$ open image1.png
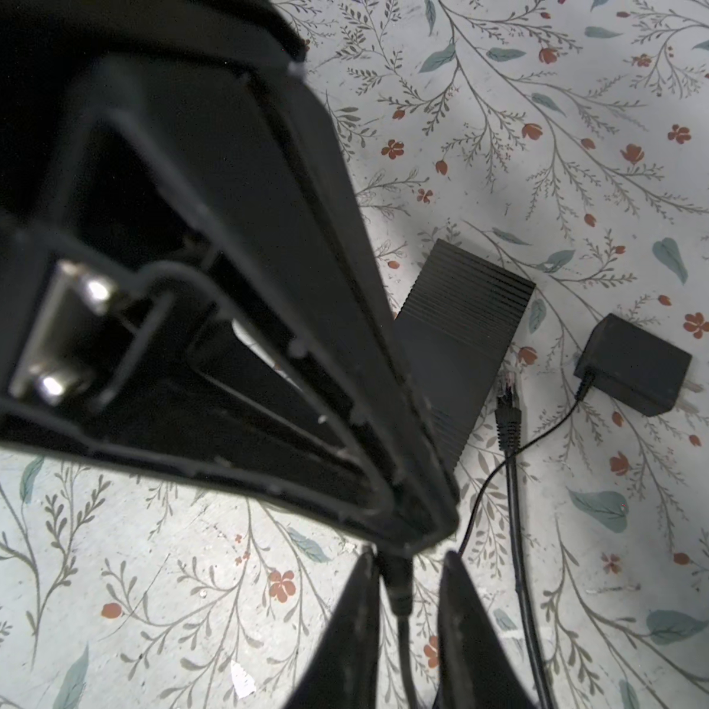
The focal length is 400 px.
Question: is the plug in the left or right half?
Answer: right

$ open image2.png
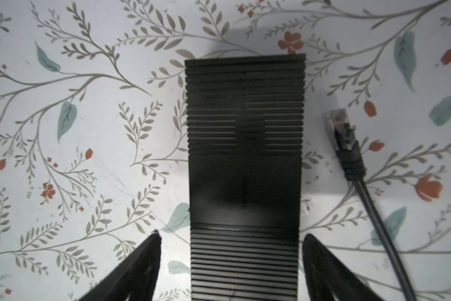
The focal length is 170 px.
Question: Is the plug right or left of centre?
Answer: right

